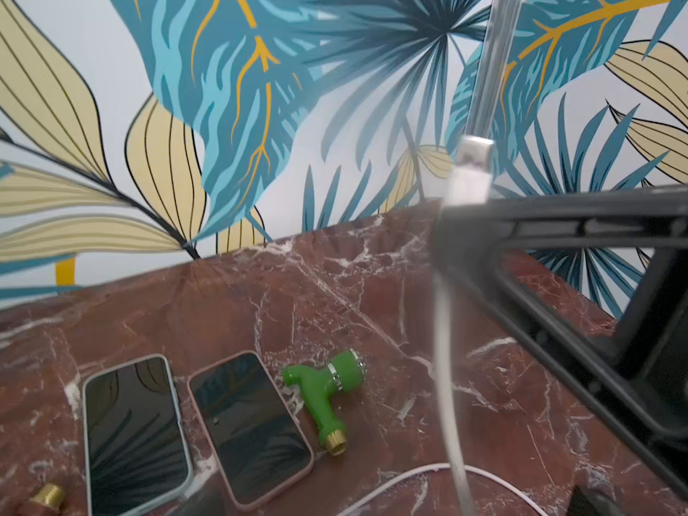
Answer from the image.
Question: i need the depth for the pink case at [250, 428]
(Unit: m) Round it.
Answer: Close to 0.35 metres.

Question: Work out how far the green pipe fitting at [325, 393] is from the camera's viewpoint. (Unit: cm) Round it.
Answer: About 38 centimetres from the camera.

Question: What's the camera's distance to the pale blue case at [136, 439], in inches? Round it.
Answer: The depth is 13 inches.

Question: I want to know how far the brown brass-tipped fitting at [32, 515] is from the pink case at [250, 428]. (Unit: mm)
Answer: Approximately 156 millimetres.

